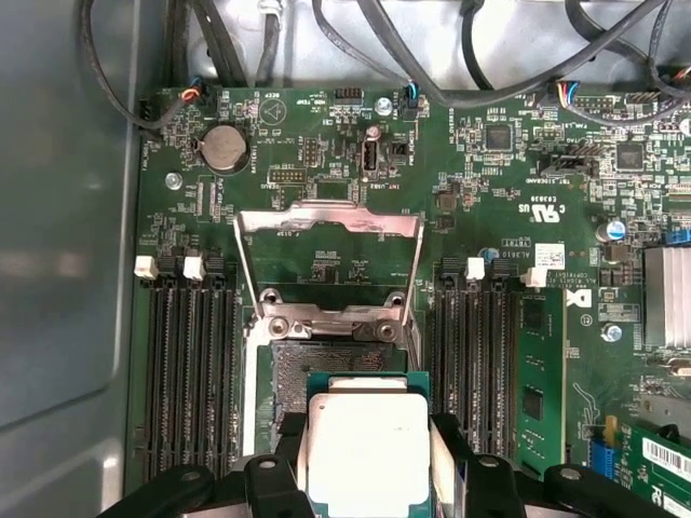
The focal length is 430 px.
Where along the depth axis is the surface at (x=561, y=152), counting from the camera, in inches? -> 7.5
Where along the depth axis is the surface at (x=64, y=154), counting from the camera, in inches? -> 5.9
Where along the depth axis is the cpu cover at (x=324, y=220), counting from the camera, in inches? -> 7.5
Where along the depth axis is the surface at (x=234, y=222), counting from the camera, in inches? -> 7.2
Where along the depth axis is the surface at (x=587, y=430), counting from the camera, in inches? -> 7.2
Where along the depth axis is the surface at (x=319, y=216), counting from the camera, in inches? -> 7.5
